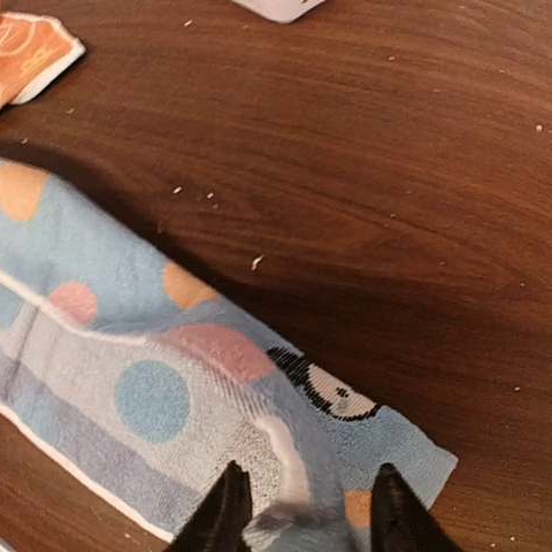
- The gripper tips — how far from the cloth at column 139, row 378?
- 12.8 cm
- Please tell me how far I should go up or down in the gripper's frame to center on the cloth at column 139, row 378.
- 3.8 cm down
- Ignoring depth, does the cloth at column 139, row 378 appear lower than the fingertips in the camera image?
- no
